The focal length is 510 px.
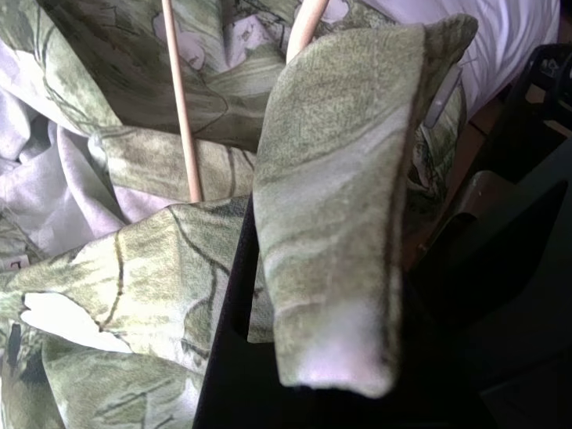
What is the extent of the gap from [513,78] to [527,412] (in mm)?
534

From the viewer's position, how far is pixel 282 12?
39.6 cm

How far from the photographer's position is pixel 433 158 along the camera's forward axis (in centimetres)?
45.1

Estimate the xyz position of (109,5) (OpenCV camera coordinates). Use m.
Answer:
(-0.111, -0.131, 0.312)

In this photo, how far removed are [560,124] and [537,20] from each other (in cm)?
18.0

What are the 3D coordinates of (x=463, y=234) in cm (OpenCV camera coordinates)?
(11.2, 1.3, 32.8)

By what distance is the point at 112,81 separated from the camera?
286 mm

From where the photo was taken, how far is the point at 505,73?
58.0 cm

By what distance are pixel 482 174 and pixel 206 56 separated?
0.24m

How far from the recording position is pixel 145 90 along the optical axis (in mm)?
295

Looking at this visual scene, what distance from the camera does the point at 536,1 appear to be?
58.1 centimetres

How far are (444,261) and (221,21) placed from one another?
0.719ft

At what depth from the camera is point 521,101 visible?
1.601 ft

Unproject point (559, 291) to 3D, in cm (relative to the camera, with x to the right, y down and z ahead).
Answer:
(8.6, 2.4, 16.5)

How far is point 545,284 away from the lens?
0.579 ft

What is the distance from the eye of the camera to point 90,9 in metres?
0.31
